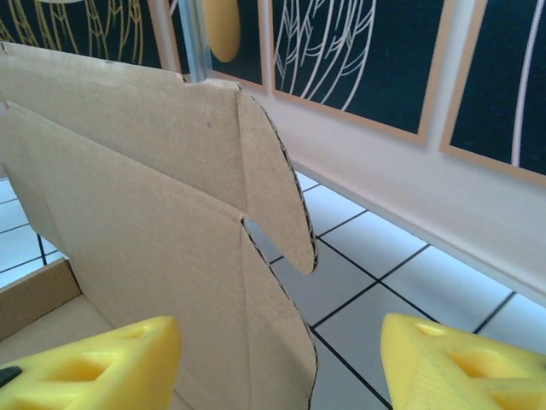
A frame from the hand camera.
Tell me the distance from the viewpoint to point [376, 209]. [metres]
0.492
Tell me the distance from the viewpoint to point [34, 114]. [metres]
0.223
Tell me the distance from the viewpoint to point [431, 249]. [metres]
0.410
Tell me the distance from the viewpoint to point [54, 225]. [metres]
0.320
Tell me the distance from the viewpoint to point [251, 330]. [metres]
0.144
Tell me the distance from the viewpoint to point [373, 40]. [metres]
0.432
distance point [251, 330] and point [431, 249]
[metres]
0.335
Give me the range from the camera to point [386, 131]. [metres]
0.464
